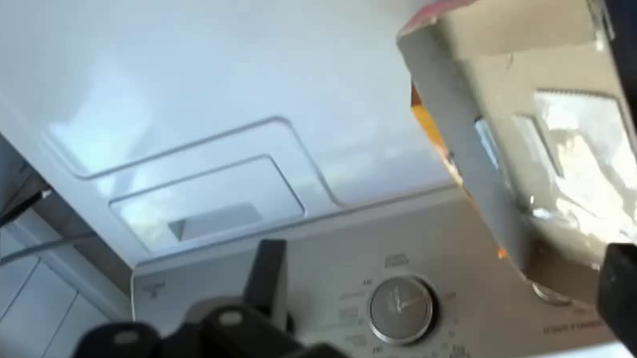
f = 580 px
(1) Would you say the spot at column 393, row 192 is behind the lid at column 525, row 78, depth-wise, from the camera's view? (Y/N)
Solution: Y.
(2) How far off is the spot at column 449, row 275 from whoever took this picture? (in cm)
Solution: 57.1cm.
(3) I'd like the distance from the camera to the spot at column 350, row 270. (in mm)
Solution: 617mm.
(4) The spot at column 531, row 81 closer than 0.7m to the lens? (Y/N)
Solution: Y.
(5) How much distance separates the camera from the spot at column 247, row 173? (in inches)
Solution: 25.0in.
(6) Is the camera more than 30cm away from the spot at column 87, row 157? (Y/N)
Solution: Y.
